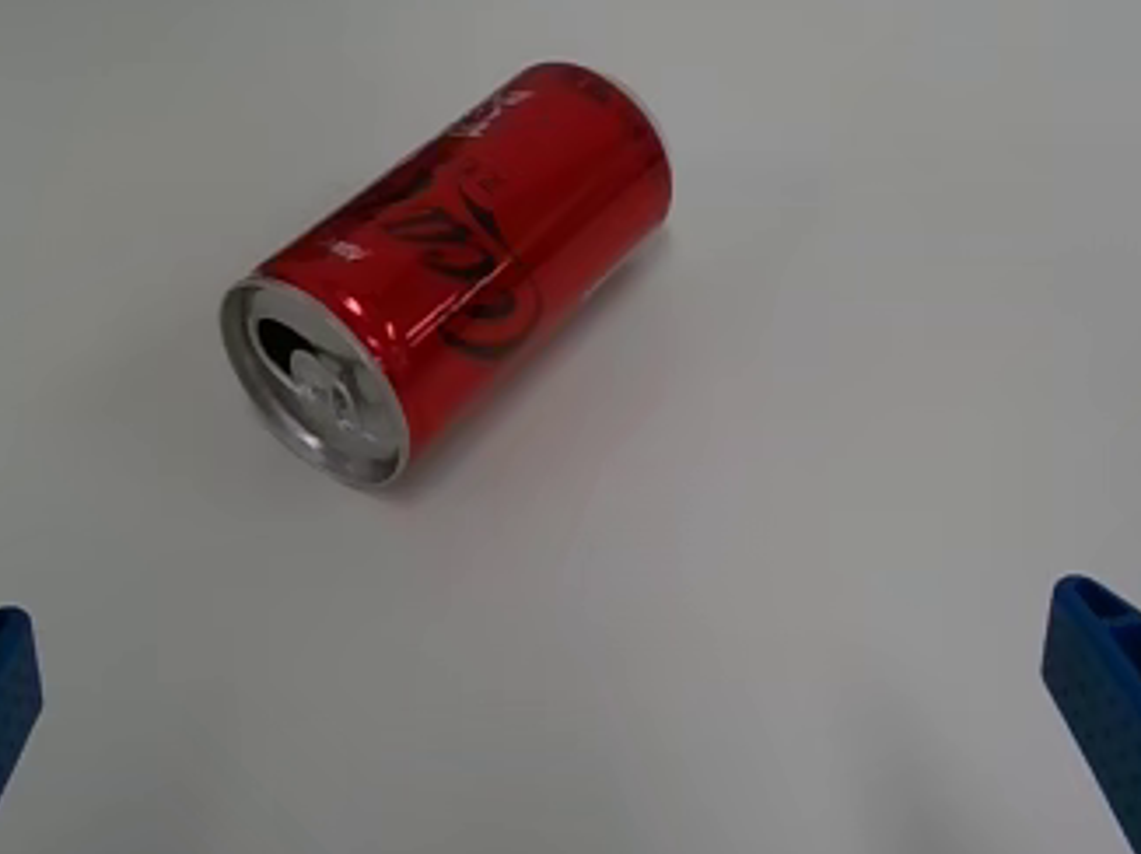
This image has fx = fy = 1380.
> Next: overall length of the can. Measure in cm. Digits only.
11.3
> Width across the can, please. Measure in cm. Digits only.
5.0
